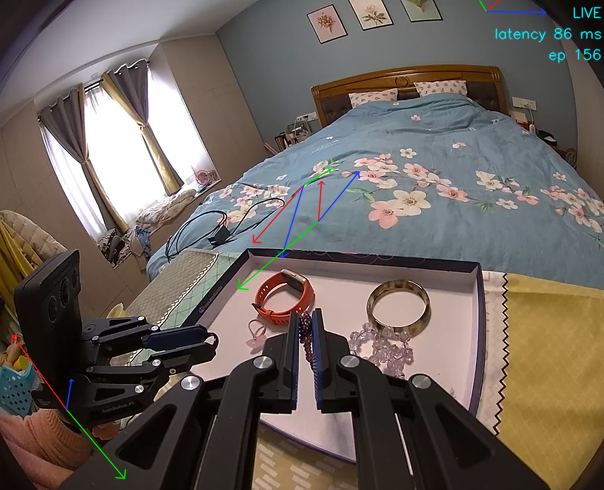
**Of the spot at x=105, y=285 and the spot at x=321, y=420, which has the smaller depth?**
The spot at x=321, y=420.

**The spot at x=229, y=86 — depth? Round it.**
2.1 m.

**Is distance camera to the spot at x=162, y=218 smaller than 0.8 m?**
Nope.

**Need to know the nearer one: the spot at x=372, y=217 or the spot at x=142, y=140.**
The spot at x=372, y=217.

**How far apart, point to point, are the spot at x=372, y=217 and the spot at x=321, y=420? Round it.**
0.4 m.

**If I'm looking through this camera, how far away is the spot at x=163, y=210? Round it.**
1.9 m.

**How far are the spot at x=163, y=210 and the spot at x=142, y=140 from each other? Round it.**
0.9 m.

